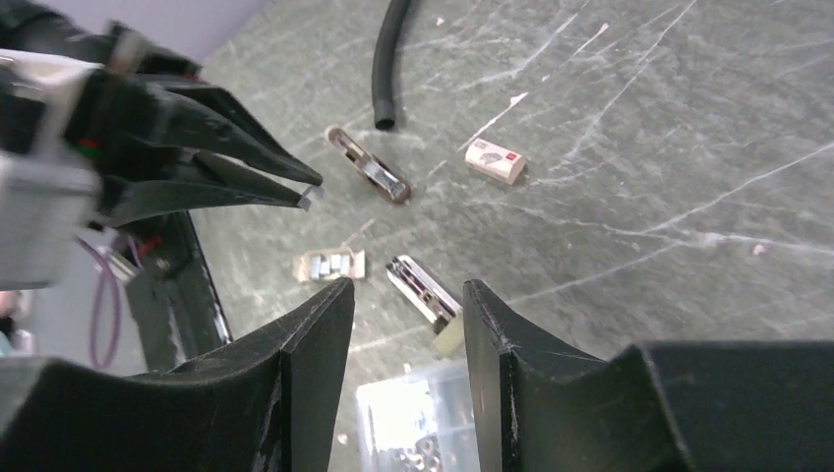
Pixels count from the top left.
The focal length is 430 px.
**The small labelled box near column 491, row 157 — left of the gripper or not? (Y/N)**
N

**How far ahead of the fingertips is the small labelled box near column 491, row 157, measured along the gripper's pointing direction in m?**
0.250

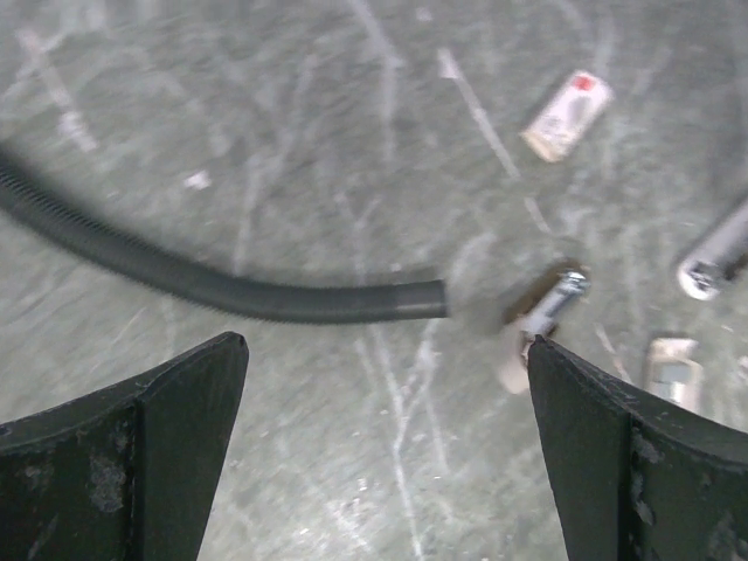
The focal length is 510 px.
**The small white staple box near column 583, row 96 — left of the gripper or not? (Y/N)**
N

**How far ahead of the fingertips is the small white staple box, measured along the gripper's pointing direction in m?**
0.217

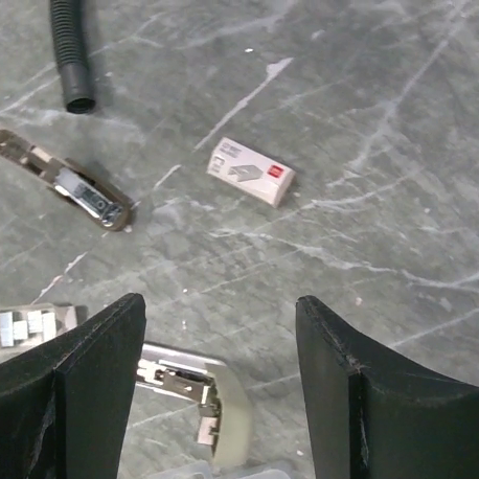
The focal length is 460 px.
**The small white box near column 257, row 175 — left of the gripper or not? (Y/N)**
N

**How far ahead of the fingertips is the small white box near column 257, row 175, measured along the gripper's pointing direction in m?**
0.154

